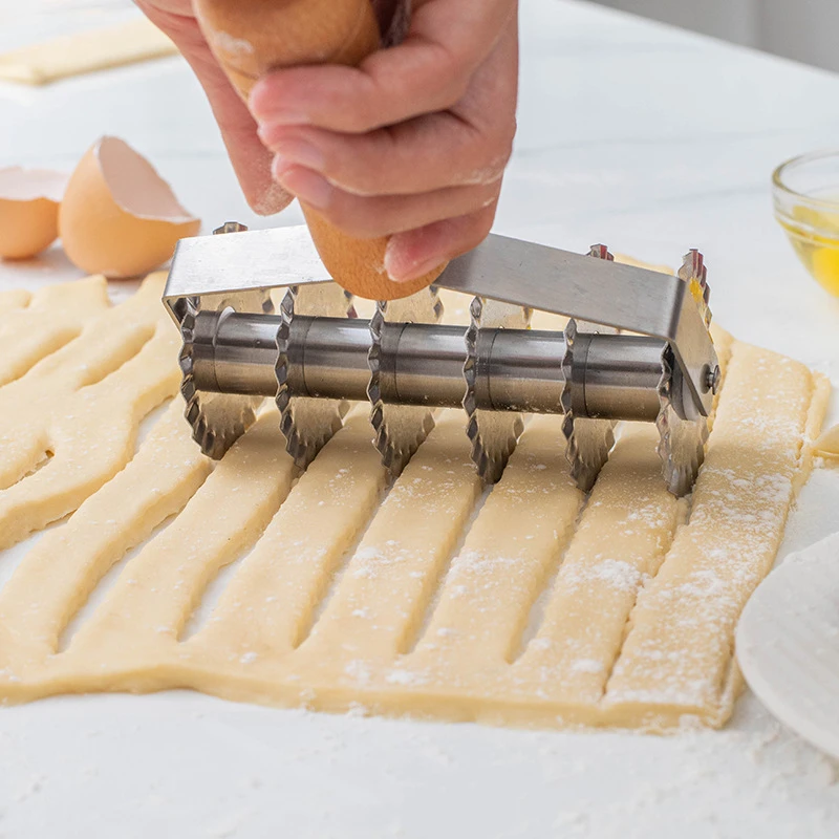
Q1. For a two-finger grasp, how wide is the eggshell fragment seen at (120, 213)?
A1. 40 millimetres

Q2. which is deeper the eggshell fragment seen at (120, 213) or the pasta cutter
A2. The eggshell fragment

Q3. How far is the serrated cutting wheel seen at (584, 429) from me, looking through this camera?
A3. 421 millimetres

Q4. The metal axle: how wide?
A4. 18 millimetres

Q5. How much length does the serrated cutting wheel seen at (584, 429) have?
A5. 55 millimetres

